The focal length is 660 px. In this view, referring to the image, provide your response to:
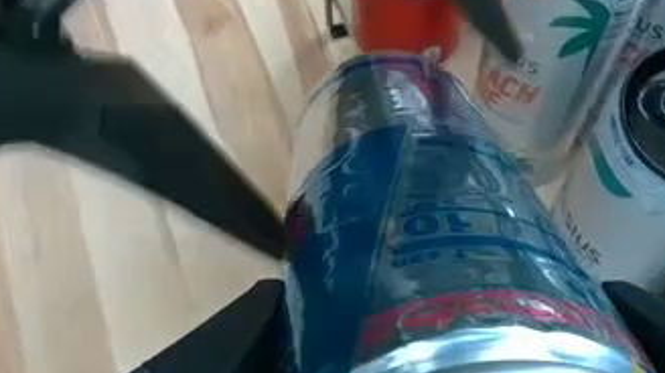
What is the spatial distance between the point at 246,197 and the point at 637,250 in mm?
124

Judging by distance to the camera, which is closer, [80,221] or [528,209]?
[528,209]

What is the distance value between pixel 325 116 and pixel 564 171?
0.751ft

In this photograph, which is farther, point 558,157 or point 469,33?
point 469,33

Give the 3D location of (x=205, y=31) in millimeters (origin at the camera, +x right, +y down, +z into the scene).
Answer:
(-85, -106, 464)

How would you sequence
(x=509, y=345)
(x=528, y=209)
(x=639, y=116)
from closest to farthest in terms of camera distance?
(x=509, y=345)
(x=528, y=209)
(x=639, y=116)

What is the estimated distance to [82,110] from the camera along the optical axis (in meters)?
0.146

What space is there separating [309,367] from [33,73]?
97 mm

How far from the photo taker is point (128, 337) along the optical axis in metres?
0.364

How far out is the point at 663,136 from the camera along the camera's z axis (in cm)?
17.7

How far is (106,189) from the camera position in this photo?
40.9 cm

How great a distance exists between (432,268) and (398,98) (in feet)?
0.203

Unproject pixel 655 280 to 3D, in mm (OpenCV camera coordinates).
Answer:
(107, 31, 207)

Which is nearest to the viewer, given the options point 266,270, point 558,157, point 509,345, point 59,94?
point 509,345

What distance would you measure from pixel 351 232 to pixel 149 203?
1.077 ft

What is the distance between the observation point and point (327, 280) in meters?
0.087

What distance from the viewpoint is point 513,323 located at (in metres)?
0.069

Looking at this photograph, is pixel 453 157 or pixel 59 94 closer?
pixel 453 157

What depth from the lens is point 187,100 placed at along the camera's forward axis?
43.7 centimetres

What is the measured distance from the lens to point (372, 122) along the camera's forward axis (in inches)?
4.91

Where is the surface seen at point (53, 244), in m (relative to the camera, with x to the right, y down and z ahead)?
(-0.158, 0.033, 0.393)

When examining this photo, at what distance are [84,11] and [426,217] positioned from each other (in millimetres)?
447

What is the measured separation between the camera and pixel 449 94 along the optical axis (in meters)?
0.140
